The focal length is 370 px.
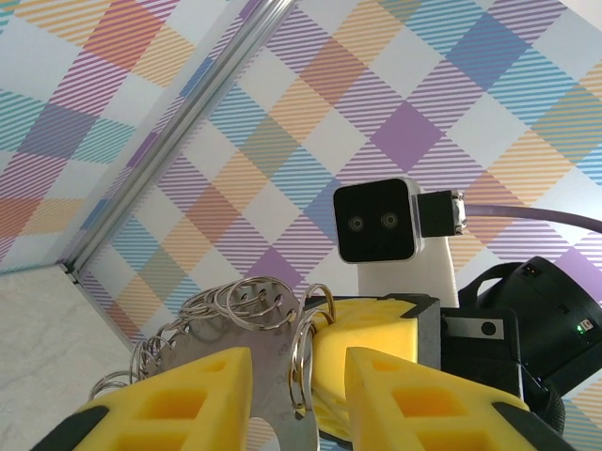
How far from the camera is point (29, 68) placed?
0.44 metres

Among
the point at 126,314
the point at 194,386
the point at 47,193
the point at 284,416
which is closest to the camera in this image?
the point at 194,386

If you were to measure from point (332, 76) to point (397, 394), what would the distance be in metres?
0.66

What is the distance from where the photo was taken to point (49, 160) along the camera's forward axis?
56.5 centimetres

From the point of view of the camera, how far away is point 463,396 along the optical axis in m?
0.07

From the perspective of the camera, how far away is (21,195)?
0.57 m

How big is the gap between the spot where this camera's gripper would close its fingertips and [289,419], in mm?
21

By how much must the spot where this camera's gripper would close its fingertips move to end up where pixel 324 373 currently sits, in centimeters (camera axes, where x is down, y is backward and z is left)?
(0.7, -1.3, -0.8)

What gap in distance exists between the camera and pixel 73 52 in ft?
1.53

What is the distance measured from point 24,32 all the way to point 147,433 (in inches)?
20.10

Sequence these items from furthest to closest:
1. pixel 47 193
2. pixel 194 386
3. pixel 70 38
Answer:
pixel 47 193
pixel 70 38
pixel 194 386

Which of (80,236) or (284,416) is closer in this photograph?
(284,416)

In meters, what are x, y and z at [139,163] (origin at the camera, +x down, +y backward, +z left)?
(-0.126, -0.737, 0.313)

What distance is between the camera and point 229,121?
714 millimetres

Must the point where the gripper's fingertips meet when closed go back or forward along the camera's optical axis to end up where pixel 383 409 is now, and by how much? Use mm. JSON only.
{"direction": "back", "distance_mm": 30}

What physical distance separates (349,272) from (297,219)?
0.14m

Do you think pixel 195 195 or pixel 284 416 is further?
pixel 195 195

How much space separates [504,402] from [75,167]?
704mm

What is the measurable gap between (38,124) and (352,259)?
519 millimetres

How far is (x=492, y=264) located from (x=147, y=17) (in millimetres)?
642

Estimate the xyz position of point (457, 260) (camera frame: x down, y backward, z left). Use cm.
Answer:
(5.7, -61.6, -27.1)

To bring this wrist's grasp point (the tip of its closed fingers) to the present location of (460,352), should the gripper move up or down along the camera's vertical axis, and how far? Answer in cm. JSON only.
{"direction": "down", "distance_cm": 2.2}

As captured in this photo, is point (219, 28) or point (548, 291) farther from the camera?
point (219, 28)

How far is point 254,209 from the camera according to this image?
28.10 inches

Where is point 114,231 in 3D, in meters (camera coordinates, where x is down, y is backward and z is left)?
(0.011, -0.801, 0.395)

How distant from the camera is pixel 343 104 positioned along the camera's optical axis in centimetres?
65.1

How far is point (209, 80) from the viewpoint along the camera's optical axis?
27.06 inches
